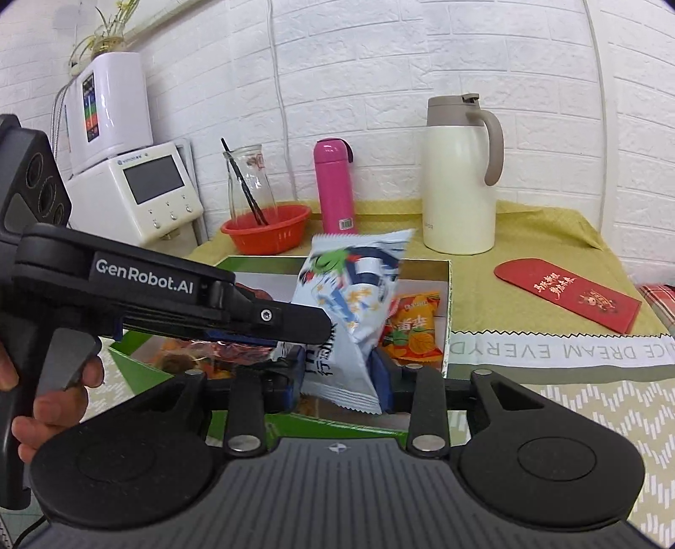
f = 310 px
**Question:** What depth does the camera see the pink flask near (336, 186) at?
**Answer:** 0.567 m

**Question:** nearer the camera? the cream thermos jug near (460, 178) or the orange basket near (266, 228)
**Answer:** the cream thermos jug

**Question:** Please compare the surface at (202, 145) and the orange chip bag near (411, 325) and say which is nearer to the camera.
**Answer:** the orange chip bag near (411, 325)

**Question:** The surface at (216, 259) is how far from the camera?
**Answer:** 0.612 m

